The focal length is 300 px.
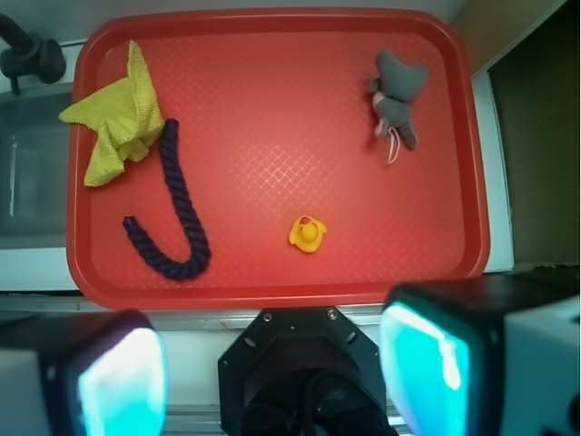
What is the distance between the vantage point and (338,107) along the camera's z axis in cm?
31.8

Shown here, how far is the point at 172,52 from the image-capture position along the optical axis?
32.0 centimetres

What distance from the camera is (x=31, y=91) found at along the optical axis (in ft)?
1.07

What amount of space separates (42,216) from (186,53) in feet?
0.79

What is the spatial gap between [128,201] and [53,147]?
117 mm

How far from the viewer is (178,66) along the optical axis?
0.32 m

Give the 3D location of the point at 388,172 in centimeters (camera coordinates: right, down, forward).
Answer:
(11.8, -5.3, 31.3)

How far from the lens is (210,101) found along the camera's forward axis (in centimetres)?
31.6

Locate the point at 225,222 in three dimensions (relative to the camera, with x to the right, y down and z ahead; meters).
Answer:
(-0.051, 0.000, 0.305)

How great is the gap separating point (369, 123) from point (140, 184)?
25.0 cm

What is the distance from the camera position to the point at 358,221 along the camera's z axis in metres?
0.31

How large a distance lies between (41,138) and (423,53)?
1.464ft

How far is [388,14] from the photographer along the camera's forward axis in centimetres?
31.1

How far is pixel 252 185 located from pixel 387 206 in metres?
0.14

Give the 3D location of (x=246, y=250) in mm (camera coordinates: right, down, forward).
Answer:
(-30, 28, 303)

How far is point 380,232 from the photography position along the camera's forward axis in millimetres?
306

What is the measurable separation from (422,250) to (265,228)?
0.537 ft

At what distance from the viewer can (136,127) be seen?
0.919 feet
